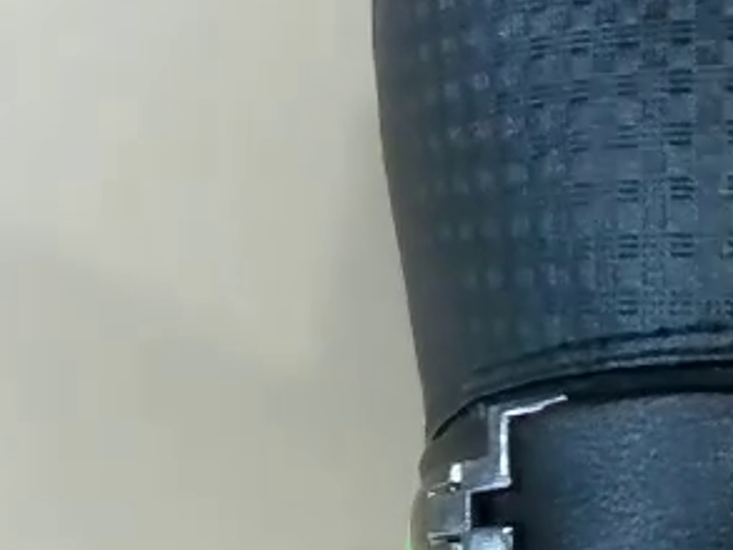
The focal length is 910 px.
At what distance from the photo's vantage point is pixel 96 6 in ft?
0.524

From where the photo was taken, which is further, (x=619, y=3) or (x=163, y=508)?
(x=163, y=508)

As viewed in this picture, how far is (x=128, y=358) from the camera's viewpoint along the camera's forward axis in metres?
0.193

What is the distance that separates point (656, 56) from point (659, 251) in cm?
2.2

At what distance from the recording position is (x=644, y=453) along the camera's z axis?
0.284 ft

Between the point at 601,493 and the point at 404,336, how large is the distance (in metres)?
0.094

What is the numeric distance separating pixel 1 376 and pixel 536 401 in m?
0.148

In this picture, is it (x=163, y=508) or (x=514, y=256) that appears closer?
(x=514, y=256)

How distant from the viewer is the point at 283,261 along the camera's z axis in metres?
0.177

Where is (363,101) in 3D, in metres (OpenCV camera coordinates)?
(-0.001, -0.031, 0.161)

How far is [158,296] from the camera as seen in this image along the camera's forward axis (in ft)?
0.607

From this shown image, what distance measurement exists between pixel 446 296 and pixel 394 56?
3.5 cm

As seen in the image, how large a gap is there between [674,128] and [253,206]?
9.7 centimetres

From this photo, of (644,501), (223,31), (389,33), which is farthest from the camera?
(223,31)

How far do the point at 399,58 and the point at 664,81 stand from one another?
41 millimetres

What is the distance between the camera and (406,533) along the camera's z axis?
0.667 feet

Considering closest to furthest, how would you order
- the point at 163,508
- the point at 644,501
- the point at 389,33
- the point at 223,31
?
the point at 644,501 → the point at 389,33 → the point at 223,31 → the point at 163,508

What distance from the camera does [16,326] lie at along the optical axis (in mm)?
194

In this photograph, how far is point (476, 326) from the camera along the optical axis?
107 mm

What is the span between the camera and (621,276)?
0.094 metres

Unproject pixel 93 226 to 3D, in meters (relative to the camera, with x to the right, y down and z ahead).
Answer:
(-0.056, -0.010, 0.180)

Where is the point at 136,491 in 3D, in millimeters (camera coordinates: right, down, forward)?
(-56, 51, 209)
